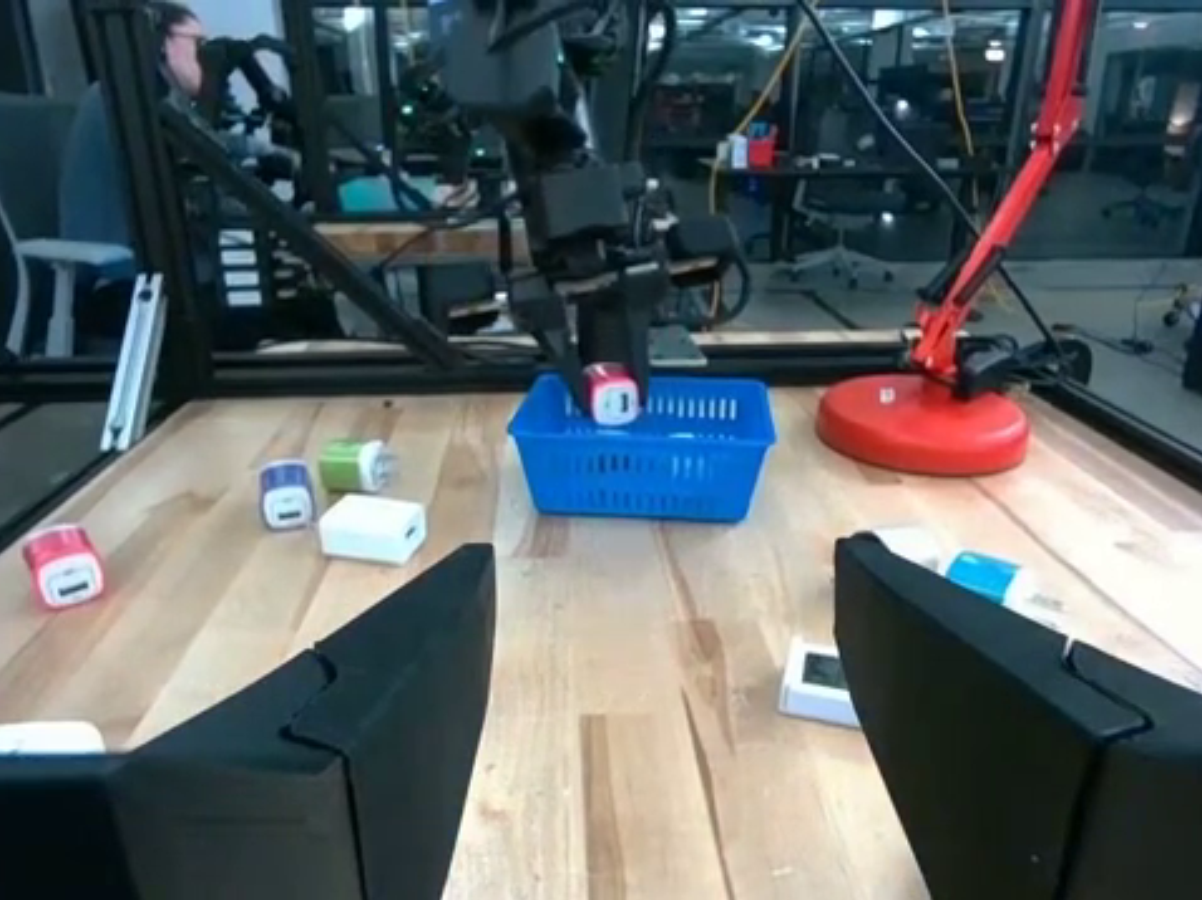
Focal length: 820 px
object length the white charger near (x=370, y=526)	2 in.
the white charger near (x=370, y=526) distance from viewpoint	17 in.
